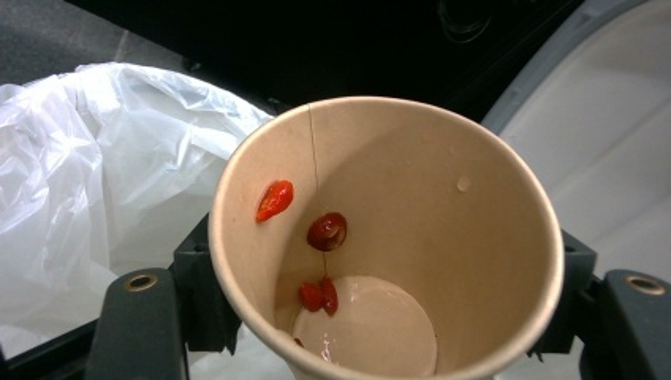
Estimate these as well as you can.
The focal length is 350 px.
Q: Where along the depth axis is the pale plastic bag seen at (97, 176), counting from the camera? Report lengths in centimeters. Return JSON.
A: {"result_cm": 14}
Q: In the actual world, the brown paper cup seen at (443, 208) is how far from the spot at pixel (606, 239)? Report lengths in centimeters. Return JSON.
A: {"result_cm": 8}
